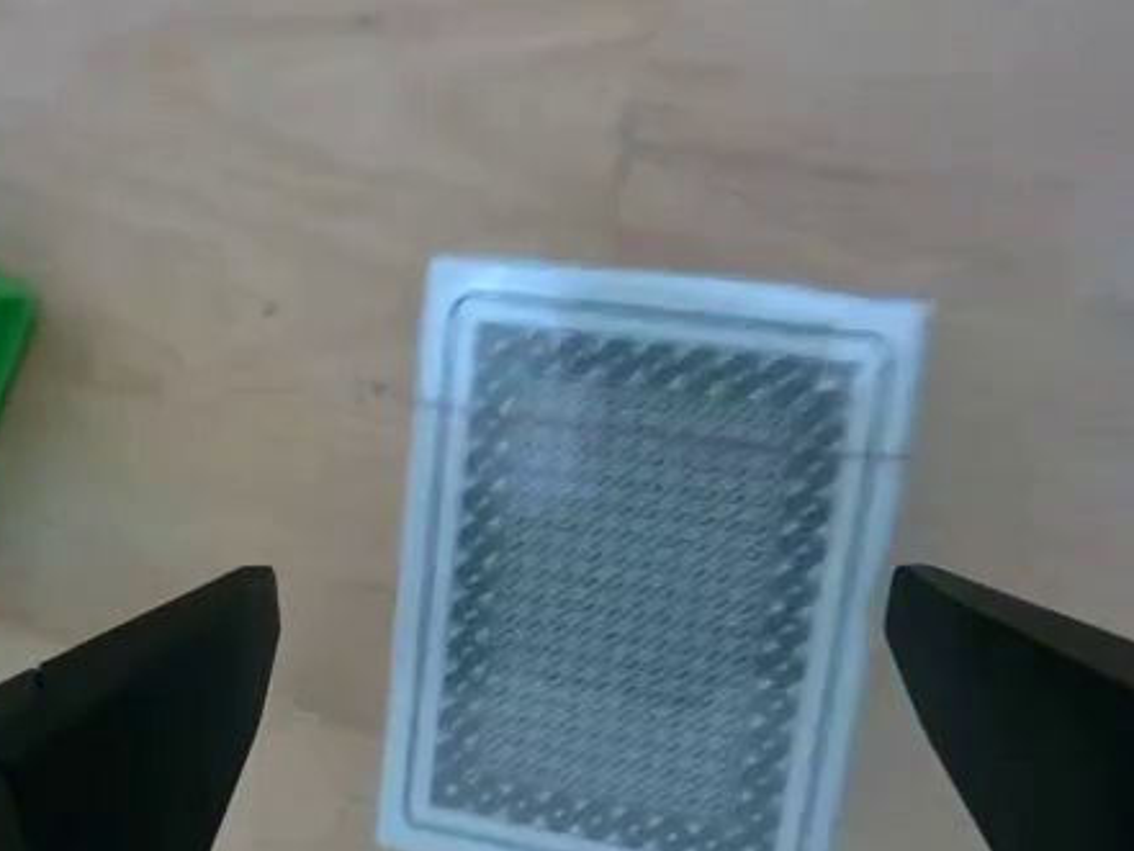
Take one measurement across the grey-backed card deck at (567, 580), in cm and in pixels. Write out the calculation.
Physical size: about 6.7 cm
Edges: (402, 563), (867, 613)
Size in the image = sqrt((867 - 402)^2 + (613 - 563)^2) = 468 px
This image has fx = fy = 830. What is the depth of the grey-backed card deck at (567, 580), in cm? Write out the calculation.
Distance from the camera = focal length * physical size / size in the image = 830 * 6.7 / 468 = 11.9 cm
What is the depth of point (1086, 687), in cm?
7.4
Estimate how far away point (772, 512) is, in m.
0.114
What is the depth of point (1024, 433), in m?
0.124
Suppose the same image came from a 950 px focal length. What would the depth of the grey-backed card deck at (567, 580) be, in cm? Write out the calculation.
Distance from the camera = focal length * physical size / size in the image = 950 * 6.7 / 468 = 13.6 cm
